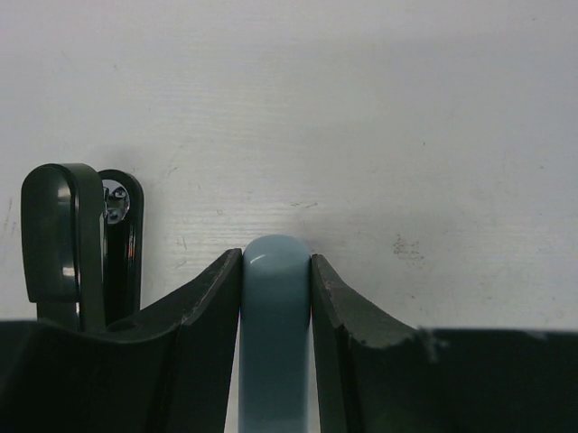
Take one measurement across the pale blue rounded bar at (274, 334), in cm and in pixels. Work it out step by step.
True span: about 2.6 cm
Edge pixels: (240, 333), (307, 335)
Span in pixels = sqrt((307 - 240)^2 + (335 - 333)^2) = 67 px
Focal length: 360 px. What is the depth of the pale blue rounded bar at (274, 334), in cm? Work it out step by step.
Distance = focal length * true span / span in pixels = 360 * 2.6 / 67 = 14.0 cm
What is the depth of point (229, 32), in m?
0.23
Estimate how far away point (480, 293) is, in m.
0.21
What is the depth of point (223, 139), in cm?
21.9
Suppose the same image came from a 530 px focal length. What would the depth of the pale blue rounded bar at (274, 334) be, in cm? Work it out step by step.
Distance = focal length * true span / span in pixels = 530 * 2.6 / 67 = 20.6 cm
